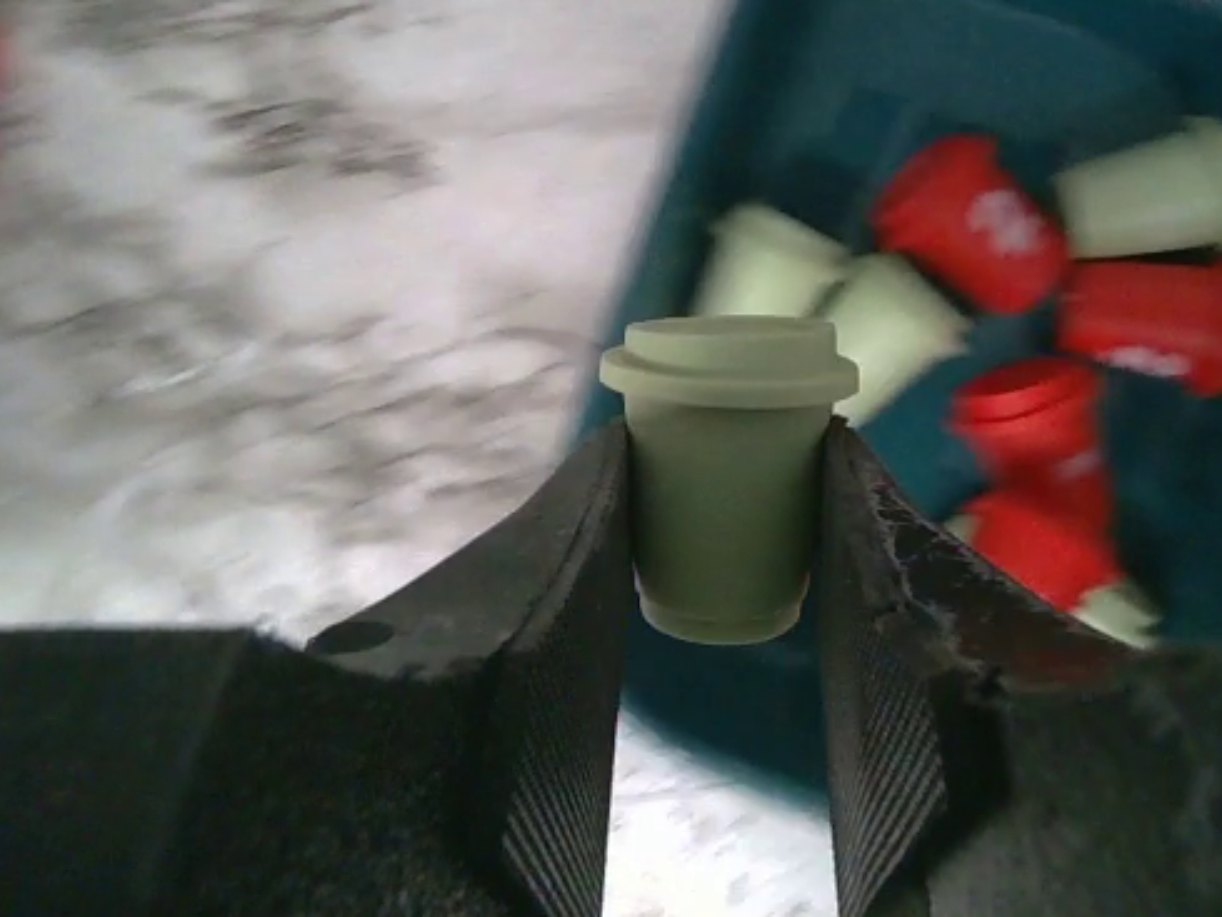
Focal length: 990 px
How long do you think the red pod at (x=953, y=213) is? -> Approximately 4.8 centimetres
The red pod at (x=953, y=213): how wide? -> Approximately 3.1 centimetres
